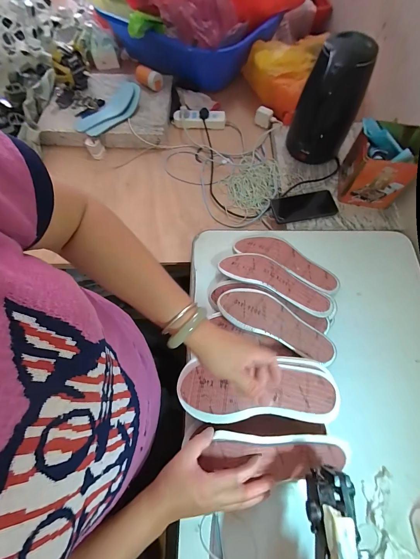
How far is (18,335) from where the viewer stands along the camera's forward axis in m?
0.157

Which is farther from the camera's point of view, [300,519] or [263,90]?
[263,90]

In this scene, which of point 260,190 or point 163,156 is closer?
point 260,190

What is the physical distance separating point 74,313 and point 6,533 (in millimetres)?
126

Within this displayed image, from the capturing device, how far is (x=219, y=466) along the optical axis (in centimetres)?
37.1

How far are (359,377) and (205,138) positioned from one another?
839 mm

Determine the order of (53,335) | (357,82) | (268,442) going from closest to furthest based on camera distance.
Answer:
(53,335) < (268,442) < (357,82)

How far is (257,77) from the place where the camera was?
824 millimetres

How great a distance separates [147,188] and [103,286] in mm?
522

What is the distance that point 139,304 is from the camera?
0.348 m

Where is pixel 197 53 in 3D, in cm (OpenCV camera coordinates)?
(-3.8, -69.1, 80.0)

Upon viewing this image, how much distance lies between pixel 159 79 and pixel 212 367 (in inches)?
36.35

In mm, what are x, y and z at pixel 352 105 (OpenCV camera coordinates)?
(353, -432, 650)

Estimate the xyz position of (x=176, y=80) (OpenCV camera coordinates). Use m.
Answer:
(-0.123, -0.742, 0.975)

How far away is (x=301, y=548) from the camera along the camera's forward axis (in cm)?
41.5

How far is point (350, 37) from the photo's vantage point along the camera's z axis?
0.561 metres

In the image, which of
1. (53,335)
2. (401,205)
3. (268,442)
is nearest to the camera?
(53,335)

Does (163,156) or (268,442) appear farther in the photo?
(163,156)

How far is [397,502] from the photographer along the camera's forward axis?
43.5 centimetres

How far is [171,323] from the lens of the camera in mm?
337

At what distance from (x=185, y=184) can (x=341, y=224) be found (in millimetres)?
449

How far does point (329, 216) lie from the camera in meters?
0.686

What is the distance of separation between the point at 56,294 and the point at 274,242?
1.662 ft
